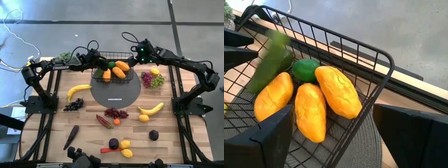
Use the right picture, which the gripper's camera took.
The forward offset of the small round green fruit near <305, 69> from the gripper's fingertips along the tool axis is 20.6 cm.
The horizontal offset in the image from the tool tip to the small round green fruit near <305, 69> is 4.2 cm left.
